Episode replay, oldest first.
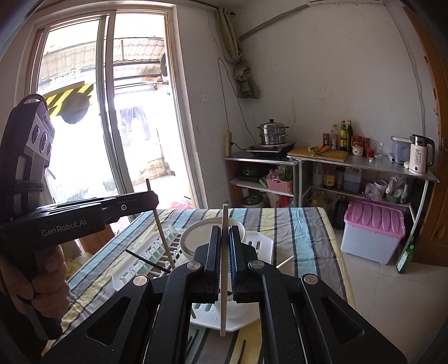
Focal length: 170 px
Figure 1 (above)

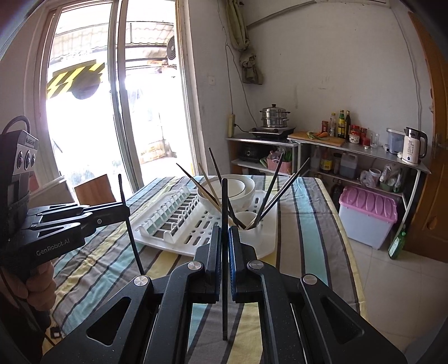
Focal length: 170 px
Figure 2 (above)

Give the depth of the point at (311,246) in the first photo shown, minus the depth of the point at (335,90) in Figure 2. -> -737mm
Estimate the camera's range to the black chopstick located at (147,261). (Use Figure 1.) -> Roughly 402mm
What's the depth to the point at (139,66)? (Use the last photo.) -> Roughly 2261mm
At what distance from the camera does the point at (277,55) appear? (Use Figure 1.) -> Roughly 1267mm
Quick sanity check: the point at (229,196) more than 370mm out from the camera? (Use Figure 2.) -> Yes
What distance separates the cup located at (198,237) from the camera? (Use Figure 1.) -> Roughly 410mm
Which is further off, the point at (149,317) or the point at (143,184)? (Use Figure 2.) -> The point at (143,184)
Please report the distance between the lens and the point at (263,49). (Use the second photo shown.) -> Roughly 1382mm
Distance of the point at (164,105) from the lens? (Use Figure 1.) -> Roughly 2893mm
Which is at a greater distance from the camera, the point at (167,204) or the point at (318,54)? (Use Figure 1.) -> The point at (167,204)
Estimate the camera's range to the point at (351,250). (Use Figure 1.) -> Roughly 978mm
